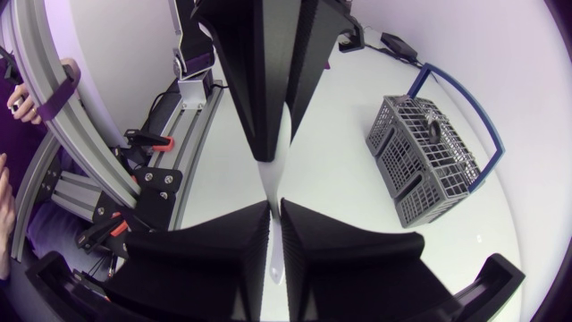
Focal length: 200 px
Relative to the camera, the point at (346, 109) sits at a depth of 48.2 centimeters.
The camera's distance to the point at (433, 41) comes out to 66.5 centimeters.
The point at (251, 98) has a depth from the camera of 8.2 centimeters.
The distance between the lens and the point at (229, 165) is 36.0 centimeters.
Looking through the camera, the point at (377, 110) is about 49.1 centimeters away.
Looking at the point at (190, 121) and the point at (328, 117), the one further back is the point at (328, 117).
